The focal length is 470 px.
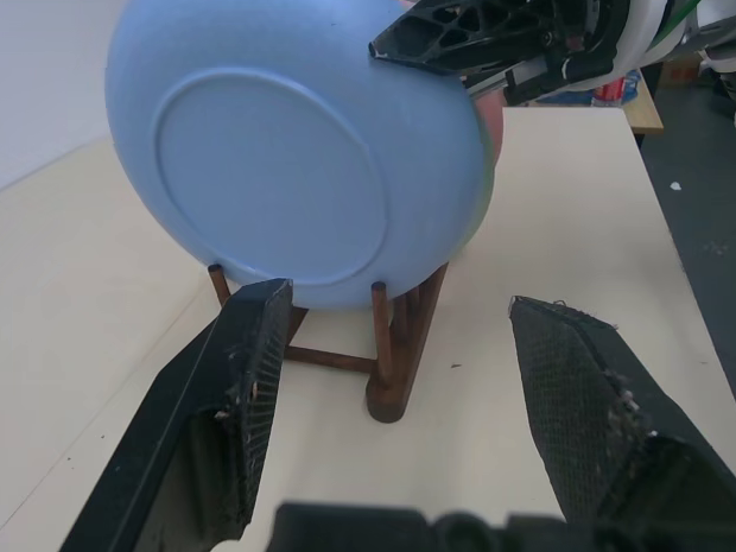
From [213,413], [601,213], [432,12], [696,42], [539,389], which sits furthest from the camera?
[601,213]

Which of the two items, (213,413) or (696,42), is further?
(696,42)

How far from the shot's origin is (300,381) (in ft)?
1.03

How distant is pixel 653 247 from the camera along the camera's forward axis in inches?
15.35

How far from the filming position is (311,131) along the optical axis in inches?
6.94

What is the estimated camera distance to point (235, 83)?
167 mm

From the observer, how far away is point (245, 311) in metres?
0.08

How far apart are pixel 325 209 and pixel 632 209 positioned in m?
0.36

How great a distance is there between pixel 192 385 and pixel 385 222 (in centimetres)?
14.1

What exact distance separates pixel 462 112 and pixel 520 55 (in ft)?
0.09

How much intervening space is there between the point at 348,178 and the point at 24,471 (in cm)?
26.7

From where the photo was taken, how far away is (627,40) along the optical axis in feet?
0.55

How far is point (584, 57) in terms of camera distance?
171 millimetres

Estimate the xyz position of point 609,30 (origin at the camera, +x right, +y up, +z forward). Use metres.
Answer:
(0.087, 0.089, 0.166)

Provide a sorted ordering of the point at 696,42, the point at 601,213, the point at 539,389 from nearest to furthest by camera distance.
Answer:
the point at 539,389 < the point at 696,42 < the point at 601,213

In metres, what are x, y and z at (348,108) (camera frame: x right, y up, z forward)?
(-0.007, 0.060, 0.168)

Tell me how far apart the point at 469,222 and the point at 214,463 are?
0.556 ft

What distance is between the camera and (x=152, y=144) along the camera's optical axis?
0.638 feet

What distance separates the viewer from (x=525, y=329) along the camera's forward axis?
0.10 meters

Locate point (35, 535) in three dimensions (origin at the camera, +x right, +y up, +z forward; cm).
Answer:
(-17.4, -13.7, 24.2)

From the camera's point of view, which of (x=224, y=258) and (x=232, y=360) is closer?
(x=232, y=360)

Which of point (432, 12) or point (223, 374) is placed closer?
point (223, 374)

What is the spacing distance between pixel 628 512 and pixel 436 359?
0.25 m
